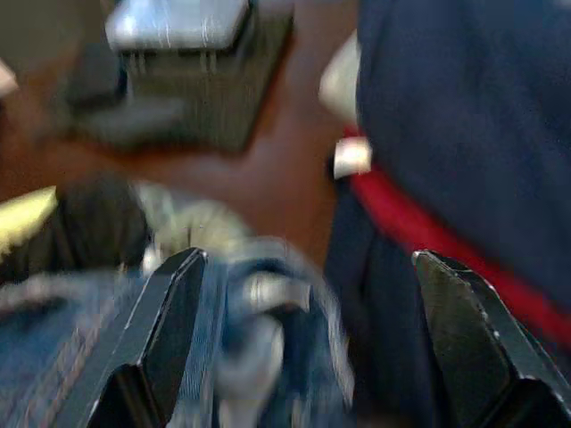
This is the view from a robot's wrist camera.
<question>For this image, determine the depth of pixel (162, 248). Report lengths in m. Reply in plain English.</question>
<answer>Close to 0.237 m.</answer>
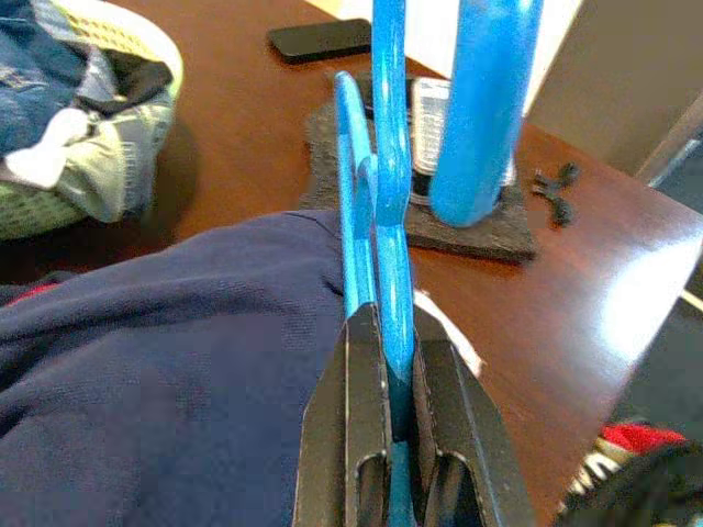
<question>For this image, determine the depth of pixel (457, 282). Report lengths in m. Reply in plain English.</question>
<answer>Close to 0.349 m.</answer>
